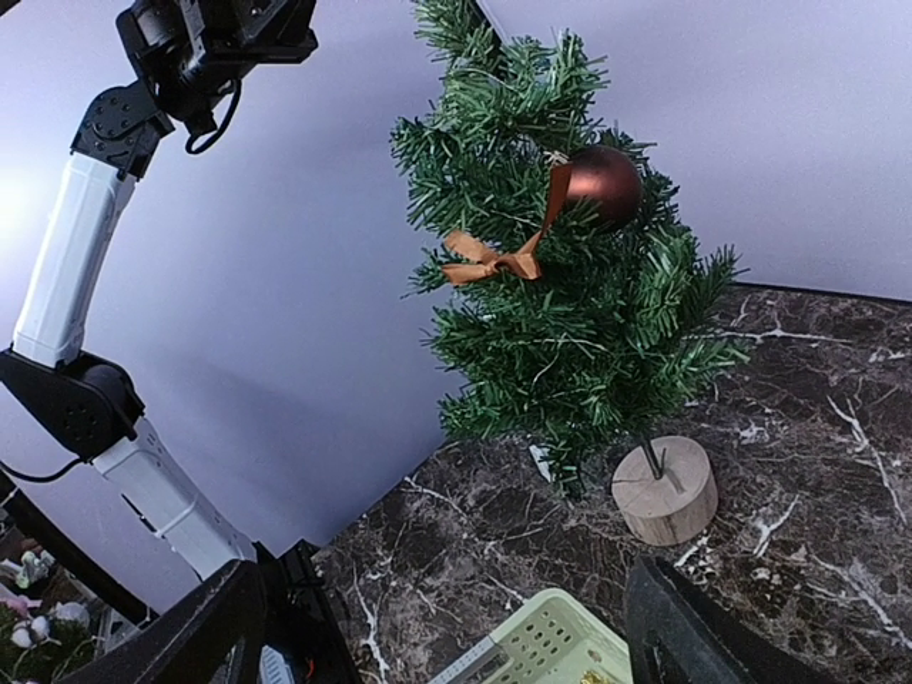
Prompt: If the photo were rotated 180 degrees, which side would the brown ball end up on, right or left?
Response: left

Prompt: If the wrist turned the camera toward the stump, would it be turning right or left?
Response: right

Prompt: Which is nearer to bumping into the bottom border of the picture: the stump or the brown ball?
Response: the stump

Prompt: If arms enter from the left and right edges of the photo and the nearer arm always does the grasp, should the left arm take the brown ball?
Response: no

Prompt: If a portrait-mode effect kept the foreground crisp and blurred the background, which of the stump or the brown ball would end up blurrier?
Response: the stump

Prompt: If the image were flipped top to bottom before planning, on which side, left or right, would the stump appear?
Response: right

